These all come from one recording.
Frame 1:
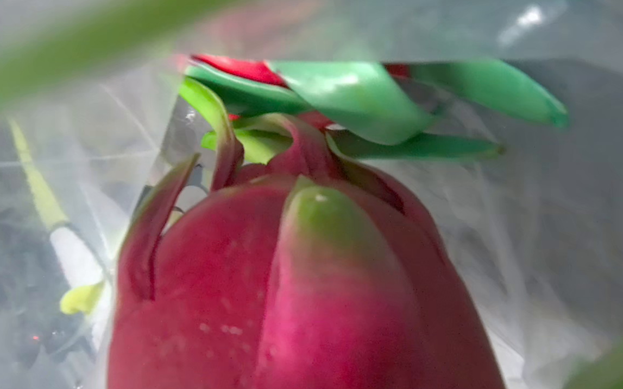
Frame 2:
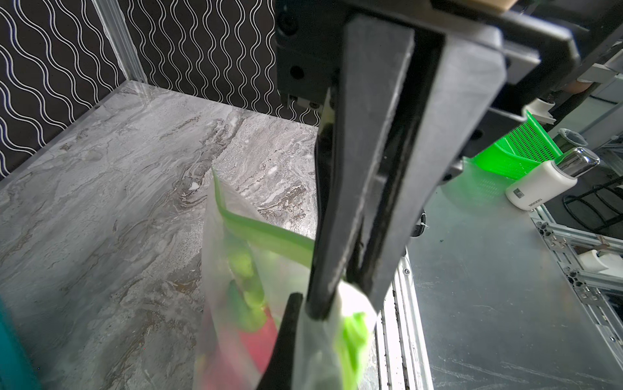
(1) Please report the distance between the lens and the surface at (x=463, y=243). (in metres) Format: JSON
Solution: {"value_m": 0.528}
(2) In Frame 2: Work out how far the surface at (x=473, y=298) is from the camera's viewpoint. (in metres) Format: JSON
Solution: {"value_m": 0.448}
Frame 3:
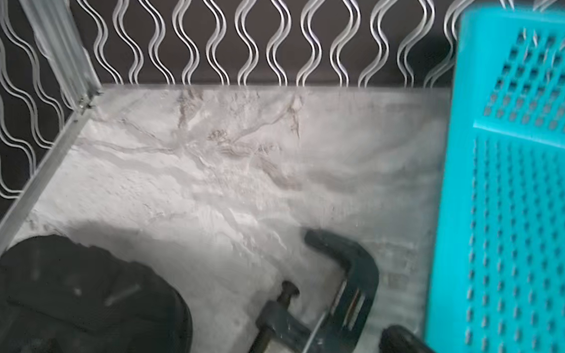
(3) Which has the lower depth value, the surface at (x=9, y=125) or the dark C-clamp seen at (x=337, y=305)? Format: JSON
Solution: {"value": "dark C-clamp seen at (x=337, y=305)"}
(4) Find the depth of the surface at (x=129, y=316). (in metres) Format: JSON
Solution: {"value_m": 0.180}
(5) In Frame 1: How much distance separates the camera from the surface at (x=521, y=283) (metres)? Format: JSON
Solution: {"value_m": 0.162}
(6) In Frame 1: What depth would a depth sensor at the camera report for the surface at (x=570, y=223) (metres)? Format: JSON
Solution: {"value_m": 0.156}
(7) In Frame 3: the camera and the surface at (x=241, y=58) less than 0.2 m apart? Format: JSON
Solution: {"value": false}
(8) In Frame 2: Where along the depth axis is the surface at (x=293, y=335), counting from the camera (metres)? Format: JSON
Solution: {"value_m": 0.071}
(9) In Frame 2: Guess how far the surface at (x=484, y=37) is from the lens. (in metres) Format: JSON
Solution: {"value_m": 0.064}
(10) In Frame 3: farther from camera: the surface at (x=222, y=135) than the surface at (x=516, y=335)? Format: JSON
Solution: {"value": true}
